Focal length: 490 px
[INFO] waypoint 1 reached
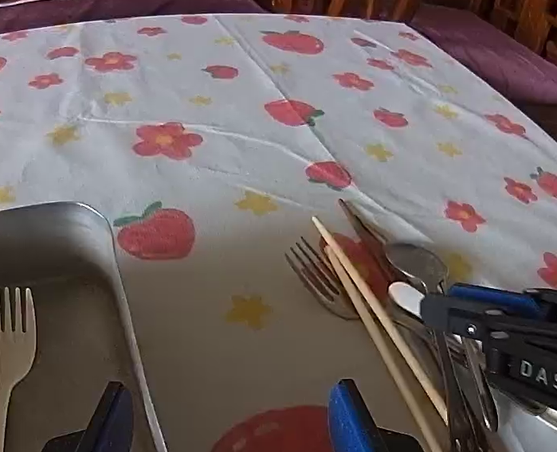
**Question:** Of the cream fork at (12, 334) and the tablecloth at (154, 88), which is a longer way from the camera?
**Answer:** tablecloth

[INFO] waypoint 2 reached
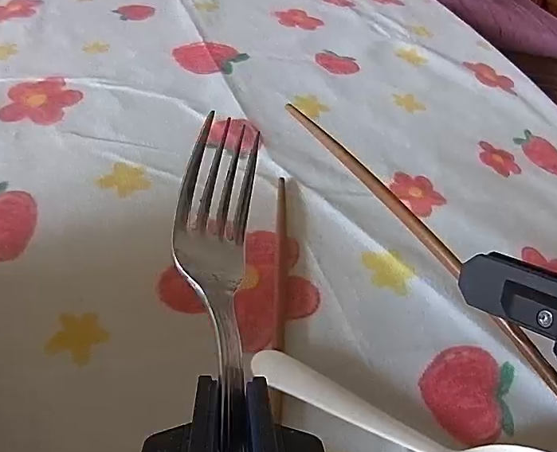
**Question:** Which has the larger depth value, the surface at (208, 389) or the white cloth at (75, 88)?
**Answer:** white cloth at (75, 88)

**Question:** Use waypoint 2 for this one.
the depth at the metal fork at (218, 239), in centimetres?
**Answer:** 15.7

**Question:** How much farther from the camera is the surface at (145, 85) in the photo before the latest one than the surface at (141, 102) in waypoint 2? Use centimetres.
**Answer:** 15.0

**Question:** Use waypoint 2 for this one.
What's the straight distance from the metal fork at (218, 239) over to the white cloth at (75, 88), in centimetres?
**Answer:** 20.0

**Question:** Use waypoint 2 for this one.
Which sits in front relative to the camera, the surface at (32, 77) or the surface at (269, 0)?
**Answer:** surface at (32, 77)

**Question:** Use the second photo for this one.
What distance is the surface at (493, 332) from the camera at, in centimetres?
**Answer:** 22.2

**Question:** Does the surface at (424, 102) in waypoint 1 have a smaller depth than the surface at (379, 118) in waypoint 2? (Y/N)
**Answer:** N.

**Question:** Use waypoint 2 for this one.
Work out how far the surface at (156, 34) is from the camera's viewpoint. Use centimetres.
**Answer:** 35.4

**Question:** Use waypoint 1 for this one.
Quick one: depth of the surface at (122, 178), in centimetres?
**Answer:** 33.2

